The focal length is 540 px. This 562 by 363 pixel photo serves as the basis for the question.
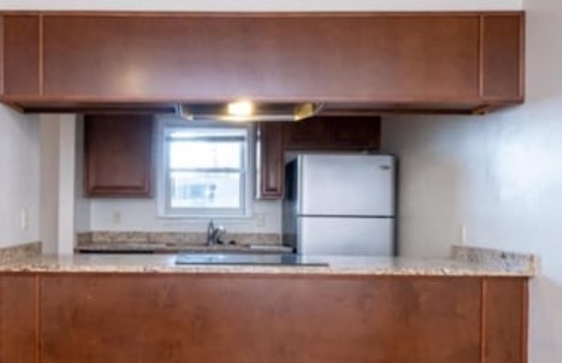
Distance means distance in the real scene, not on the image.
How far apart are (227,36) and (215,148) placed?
91.0 inches

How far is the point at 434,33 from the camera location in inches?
108

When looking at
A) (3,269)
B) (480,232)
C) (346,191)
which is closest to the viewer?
(3,269)

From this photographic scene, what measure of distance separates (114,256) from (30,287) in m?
0.59

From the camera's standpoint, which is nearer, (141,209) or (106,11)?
(106,11)

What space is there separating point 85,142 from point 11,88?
181 cm

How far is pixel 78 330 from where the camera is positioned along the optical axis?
2.43 metres

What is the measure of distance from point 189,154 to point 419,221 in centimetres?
208

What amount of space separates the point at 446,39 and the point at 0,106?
2158 millimetres

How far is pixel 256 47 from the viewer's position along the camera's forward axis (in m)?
2.65

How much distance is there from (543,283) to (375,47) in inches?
51.7

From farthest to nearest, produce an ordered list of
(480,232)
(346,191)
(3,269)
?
(346,191) > (480,232) > (3,269)

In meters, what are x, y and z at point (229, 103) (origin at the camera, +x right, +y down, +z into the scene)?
(-0.26, -0.39, 2.74)

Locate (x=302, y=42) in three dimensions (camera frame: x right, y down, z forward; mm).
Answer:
(95, -665, 2679)

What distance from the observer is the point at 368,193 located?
13.6 feet

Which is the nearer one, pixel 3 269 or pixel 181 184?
pixel 3 269

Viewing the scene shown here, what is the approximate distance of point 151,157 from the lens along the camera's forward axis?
4.41 m

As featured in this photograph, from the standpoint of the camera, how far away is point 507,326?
2691mm

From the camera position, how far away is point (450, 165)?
341 centimetres

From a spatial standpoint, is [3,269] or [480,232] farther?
[480,232]

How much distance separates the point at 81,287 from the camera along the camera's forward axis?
8.00 ft

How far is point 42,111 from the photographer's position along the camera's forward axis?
2770mm

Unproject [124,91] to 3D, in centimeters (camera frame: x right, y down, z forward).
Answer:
(-75, -43, 256)
